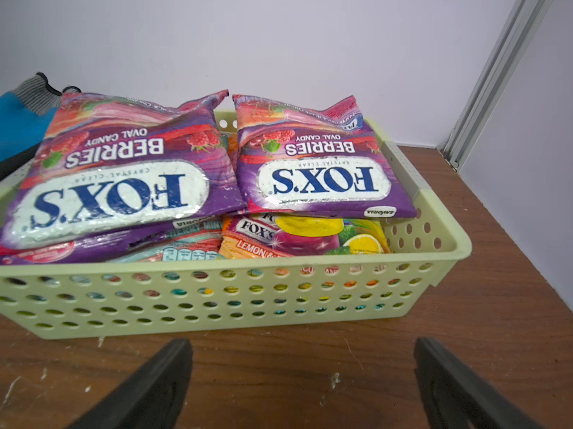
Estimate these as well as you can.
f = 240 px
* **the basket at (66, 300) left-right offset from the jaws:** 0.133m left
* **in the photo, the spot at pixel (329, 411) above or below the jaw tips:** below
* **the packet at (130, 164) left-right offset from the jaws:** 0.108m left
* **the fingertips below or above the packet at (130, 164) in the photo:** below
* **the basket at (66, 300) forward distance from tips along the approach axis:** 0.041m
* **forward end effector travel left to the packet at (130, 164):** 0.092m
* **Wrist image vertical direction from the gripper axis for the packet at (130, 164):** up
